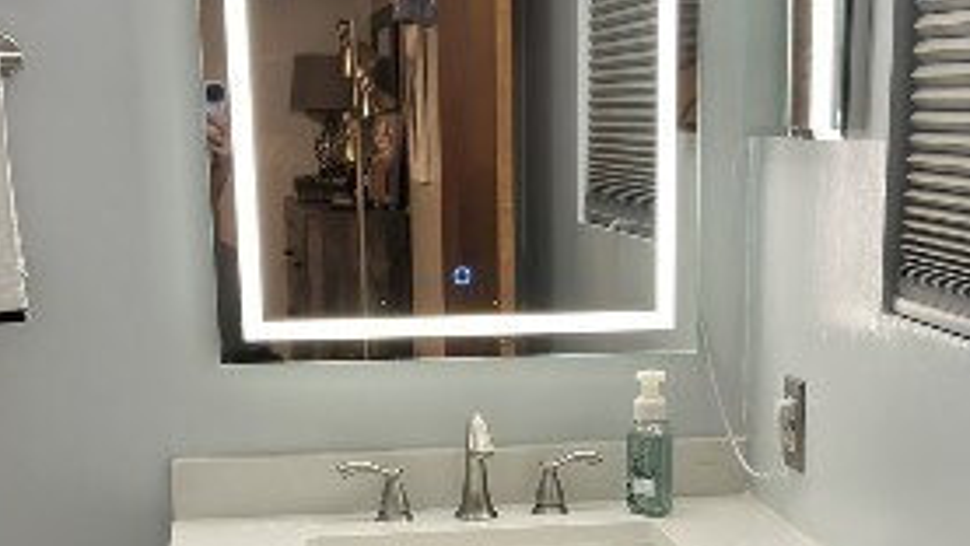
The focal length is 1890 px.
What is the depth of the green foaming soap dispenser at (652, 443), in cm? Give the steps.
Endpoints: (649, 369), (648, 517)
Actual size ≈ 19.3 cm
Apparent size = √((649 − 648)² + (517 − 369)²) = 148 px
Distance = focal length × actual size ÷ apparent size = 1890 × 19.3 ÷ 148 = 246.5 cm
